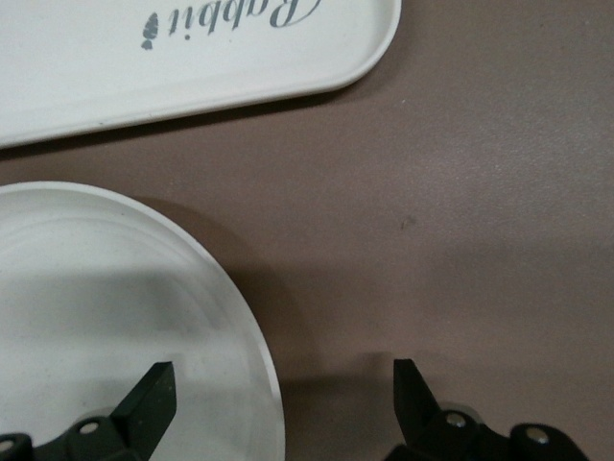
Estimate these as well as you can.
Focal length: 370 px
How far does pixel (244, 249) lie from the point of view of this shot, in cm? 17 centimetres
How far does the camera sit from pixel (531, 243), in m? 0.15 metres
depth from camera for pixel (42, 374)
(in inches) 7 inches
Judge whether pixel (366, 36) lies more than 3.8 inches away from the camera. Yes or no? yes
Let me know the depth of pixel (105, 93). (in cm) 17 centimetres
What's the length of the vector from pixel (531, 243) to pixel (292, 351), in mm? 112 millimetres
